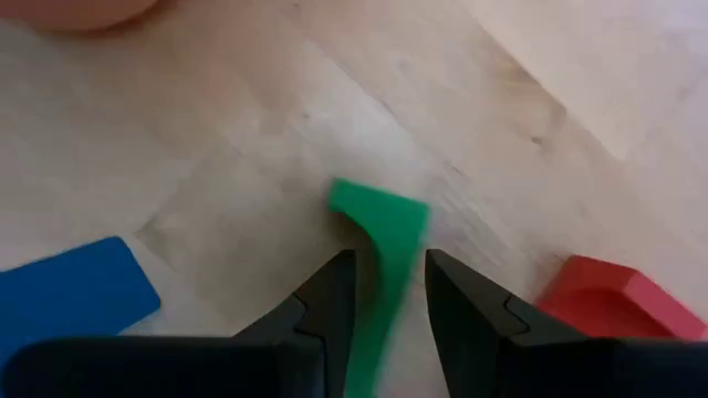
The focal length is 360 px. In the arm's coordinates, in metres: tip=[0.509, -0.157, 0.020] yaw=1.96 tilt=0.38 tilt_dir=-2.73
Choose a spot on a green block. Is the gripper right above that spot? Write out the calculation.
Green block: at (381, 238)
Where the gripper would land: (388, 258)
Error right in the image ≈ -0.003 m
Error up in the image ≈ 0.007 m
Image right, in the arm's axes = (cos(yaw), sin(yaw)) = (cos(1.96), sin(1.96)) = (-0.379, 0.925)
Image up, in the arm's axes = (-sin(yaw), cos(yaw)) = (-0.925, -0.379)
Move = error right · image right + error up · image up = -0.003 · (-0.379, 0.925) + 0.007 · (-0.925, -0.379) = (-0.005, -0.005) m
New position = tip + move = (0.509, -0.157) + (-0.005, -0.005) = (0.504, -0.162) m
Distance to move = √((-0.005)² + (-0.005)²) = 0.007 m
Lined up (within 0.02 m)? 0.007 < 0.02, so yes
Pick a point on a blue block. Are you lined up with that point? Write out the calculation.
Blue block: at (72, 293)
Where the gripper would land: (388, 258)
Error right in the image ≈ -0.095 m
Error up in the image ≈ -0.010 m
Image right, in the arm's axes = (cos(yaw), sin(yaw)) = (cos(1.96), sin(1.96)) = (-0.379, 0.925)
Image up, in the arm's axes = (-sin(yaw), cos(yaw)) = (-0.925, -0.379)
Move = error right · image right + error up · image up = -0.095 · (-0.379, 0.925) + (-0.010) · (-0.925, -0.379) = (0.045, -0.084) m
New position = tip + move = (0.509, -0.157) + (0.045, -0.084) = (0.554, -0.241) m
Distance to move = √(0.045² + (-0.084)²) = 0.095 m
Lined up (within 0.02 m)? 0.095 ≥ 0.02, so no
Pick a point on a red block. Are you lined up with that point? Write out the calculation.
Red block: at (614, 299)
Where the gripper would land: (388, 258)
Error right in the image ≈ 0.070 m
Error up in the image ≈ -0.013 m
Image right, in the arm's axes = (cos(yaw), sin(yaw)) = (cos(1.96), sin(1.96)) = (-0.379, 0.925)
Image up, in the arm's axes = (-sin(yaw), cos(yaw)) = (-0.925, -0.379)
Move = error right · image right + error up · image up = 0.070 · (-0.379, 0.925) + (-0.013) · (-0.925, -0.379) = (-0.015, 0.070) m
New position = tip + move = (0.509, -0.157) + (-0.015, 0.070) = (0.494, -0.087) m
Distance to move = √((-0.015)² + 0.070²) = 0.072 m
Lined up (within 0.02 m)? 0.072 ≥ 0.02, so no
